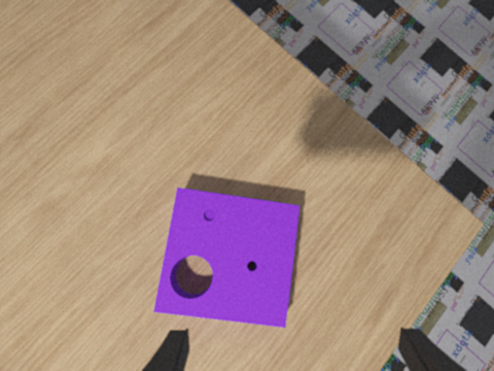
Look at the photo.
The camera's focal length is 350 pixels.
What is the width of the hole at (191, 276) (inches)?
1.3
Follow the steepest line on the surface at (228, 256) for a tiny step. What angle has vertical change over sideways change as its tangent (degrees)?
0
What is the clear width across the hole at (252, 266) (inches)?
0.3
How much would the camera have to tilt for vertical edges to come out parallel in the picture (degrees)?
79
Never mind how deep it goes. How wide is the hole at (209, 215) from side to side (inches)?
0.4
